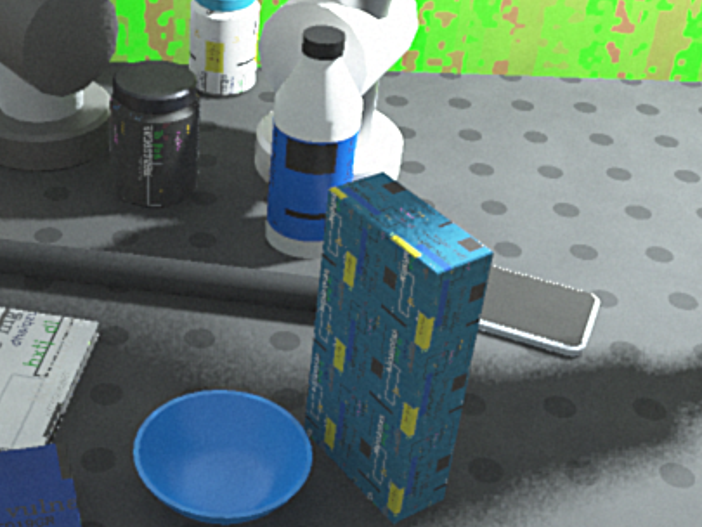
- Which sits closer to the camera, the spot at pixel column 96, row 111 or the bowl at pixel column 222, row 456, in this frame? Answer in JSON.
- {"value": "bowl at pixel column 222, row 456"}
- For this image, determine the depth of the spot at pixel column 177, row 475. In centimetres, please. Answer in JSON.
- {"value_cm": 71.0}
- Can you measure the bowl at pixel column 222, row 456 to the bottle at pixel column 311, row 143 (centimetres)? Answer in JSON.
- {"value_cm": 24.3}
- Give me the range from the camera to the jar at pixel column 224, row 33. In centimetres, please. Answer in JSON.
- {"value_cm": 106.2}
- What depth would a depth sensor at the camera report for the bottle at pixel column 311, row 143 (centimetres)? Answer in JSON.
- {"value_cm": 85.2}
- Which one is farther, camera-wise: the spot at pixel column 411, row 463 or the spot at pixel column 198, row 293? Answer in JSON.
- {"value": "spot at pixel column 198, row 293"}
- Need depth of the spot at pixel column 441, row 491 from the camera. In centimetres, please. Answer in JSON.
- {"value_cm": 71.6}
